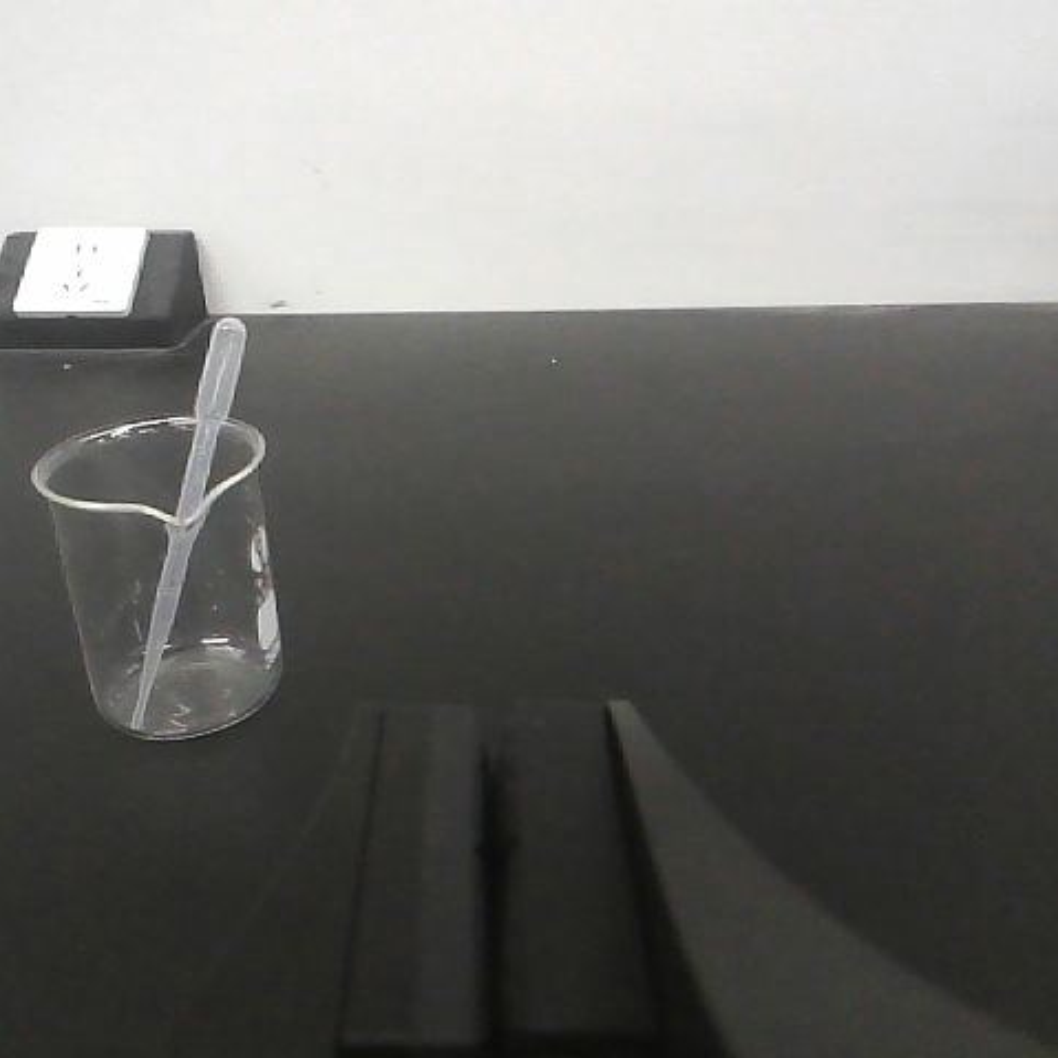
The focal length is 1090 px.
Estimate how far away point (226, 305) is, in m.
0.89
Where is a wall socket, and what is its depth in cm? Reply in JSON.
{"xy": [82, 270], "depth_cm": 83.1}
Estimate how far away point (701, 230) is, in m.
0.85
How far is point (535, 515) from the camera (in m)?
0.55
